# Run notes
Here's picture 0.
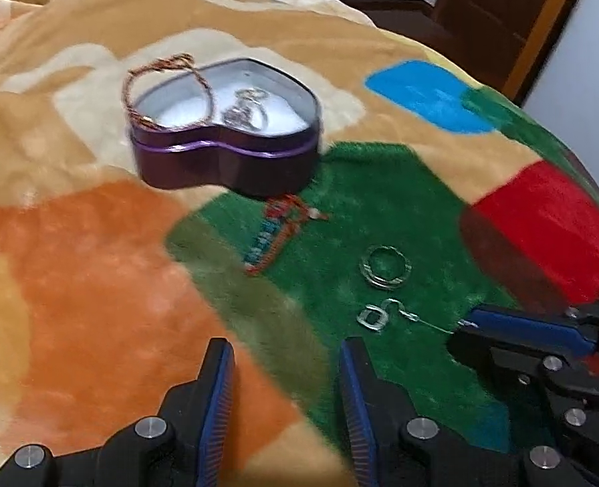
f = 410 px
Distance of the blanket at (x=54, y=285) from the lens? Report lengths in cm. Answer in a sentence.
The z-distance from the camera to the blanket at (x=54, y=285) is 12.4 cm.
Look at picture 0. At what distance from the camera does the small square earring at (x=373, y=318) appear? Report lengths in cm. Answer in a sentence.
The distance from the camera to the small square earring at (x=373, y=318) is 16.5 cm.
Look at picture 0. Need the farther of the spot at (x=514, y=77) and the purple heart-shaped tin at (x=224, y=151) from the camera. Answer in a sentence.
Comparing how far the spot at (x=514, y=77) and the purple heart-shaped tin at (x=224, y=151) are from the camera, the farther is the spot at (x=514, y=77).
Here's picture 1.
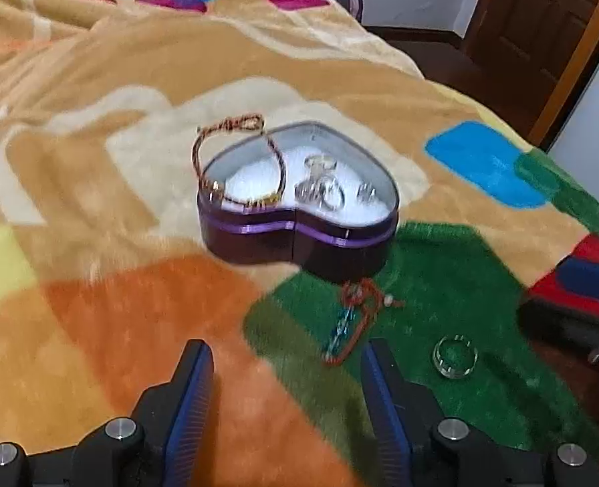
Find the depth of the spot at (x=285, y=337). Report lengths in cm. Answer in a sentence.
By my estimate, the spot at (x=285, y=337) is 17.6 cm from the camera.
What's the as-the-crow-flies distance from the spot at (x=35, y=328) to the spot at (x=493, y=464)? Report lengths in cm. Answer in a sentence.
Measured in 3D, the distance from the spot at (x=35, y=328) to the spot at (x=493, y=464) is 14.9 cm.
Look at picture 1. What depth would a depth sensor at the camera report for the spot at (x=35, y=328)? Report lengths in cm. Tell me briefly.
The depth of the spot at (x=35, y=328) is 12.7 cm.
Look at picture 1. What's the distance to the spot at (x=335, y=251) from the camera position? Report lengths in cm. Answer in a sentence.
The camera sees the spot at (x=335, y=251) at a depth of 19.0 cm.
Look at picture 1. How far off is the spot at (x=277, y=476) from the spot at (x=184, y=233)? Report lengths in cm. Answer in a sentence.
The 3D distance between the spot at (x=184, y=233) and the spot at (x=277, y=476) comes to 13.4 cm.
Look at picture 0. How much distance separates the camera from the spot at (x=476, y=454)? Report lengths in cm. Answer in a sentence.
Measured from the camera, the spot at (x=476, y=454) is 6.8 cm away.
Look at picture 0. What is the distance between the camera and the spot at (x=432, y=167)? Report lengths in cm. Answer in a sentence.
The distance between the lens and the spot at (x=432, y=167) is 22.3 cm.
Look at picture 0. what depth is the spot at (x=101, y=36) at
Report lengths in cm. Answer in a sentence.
The image puts the spot at (x=101, y=36) at a depth of 26.8 cm.
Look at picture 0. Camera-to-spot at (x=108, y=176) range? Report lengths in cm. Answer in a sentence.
Looking through the camera, the spot at (x=108, y=176) is about 19.2 cm away.
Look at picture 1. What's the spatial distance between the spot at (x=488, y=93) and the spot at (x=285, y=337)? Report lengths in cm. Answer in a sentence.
The distance from the spot at (x=488, y=93) to the spot at (x=285, y=337) is 197.8 cm.
